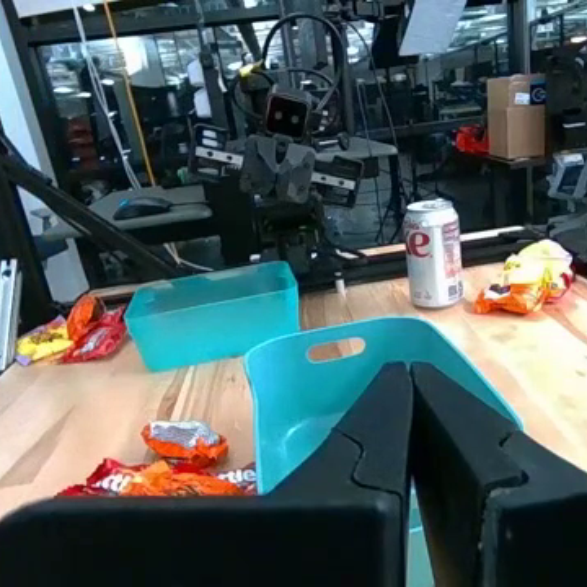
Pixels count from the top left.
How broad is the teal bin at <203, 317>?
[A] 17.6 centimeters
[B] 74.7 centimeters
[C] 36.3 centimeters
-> [A] 17.6 centimeters
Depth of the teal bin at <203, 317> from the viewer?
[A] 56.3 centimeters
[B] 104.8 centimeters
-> [A] 56.3 centimeters
